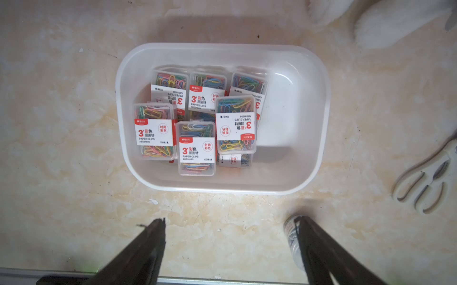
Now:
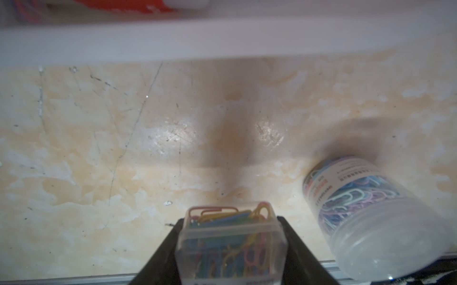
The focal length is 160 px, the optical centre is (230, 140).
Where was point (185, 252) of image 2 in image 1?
moved
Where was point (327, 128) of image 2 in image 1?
[290, 203]
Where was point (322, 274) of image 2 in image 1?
on the gripper
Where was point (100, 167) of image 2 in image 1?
[194, 210]
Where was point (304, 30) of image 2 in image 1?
[278, 170]
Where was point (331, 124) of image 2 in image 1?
[292, 202]
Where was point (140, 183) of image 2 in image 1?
[208, 219]
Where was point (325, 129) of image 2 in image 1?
[290, 203]
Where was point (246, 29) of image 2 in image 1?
[259, 168]
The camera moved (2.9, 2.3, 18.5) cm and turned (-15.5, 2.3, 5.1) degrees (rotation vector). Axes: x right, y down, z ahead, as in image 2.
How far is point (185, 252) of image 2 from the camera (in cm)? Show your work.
Match in image 1: it moved, so can't triangulate
Estimated depth ≈ 6.9 cm
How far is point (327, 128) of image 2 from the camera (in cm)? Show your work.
Match in image 1: (290, 203)
Lens distortion: small
With the camera's turn undone = (290, 203) rotated by (15.5, -2.3, -5.1) degrees = (283, 152)
Parallax in x = 283 - 327 = -44 px
Pixels from centre = 283 - 230 = 53 px
Depth = (focal length · move right - pixels from centre · move ahead) / parallax = (160 · 2.9 - 53 · 18.5) / (-44) = (464 - 980.5) / (-44) = -516.5 / (-44) = 11.7 cm
